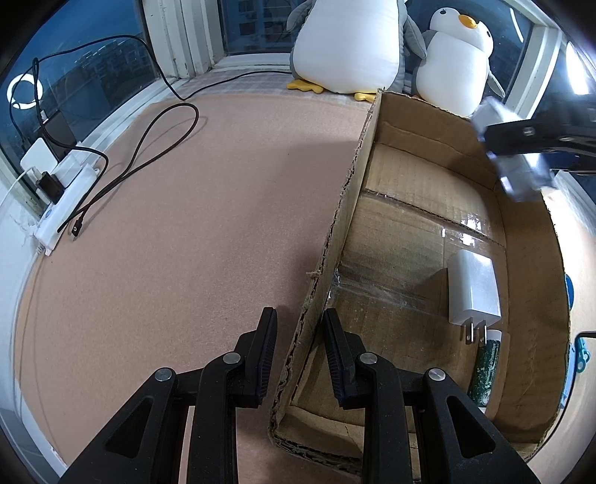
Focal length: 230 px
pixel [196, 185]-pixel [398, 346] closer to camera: pixel [398, 346]
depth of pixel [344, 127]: 0.230 m
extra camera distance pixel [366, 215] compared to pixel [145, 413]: 0.119 m
